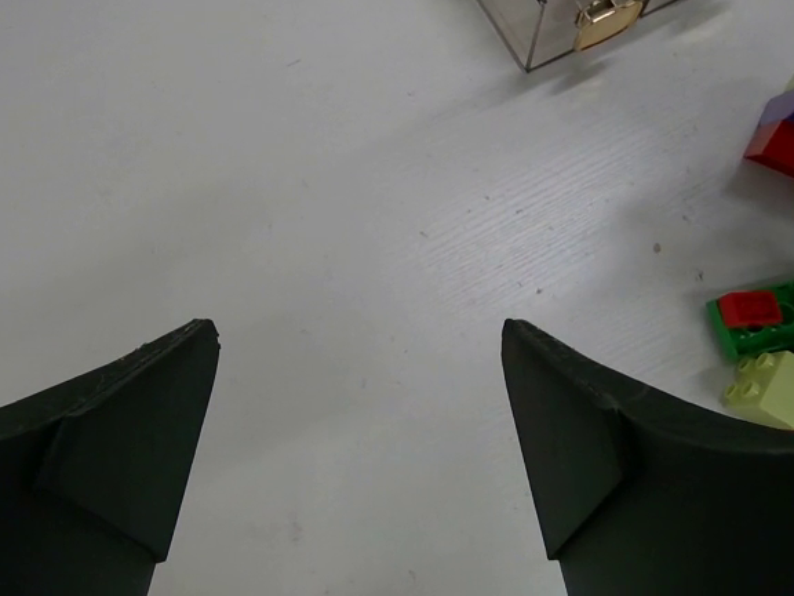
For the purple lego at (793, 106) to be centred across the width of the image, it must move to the left.
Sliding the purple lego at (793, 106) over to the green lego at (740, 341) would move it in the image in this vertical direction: down.
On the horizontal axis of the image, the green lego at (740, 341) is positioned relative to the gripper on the right.
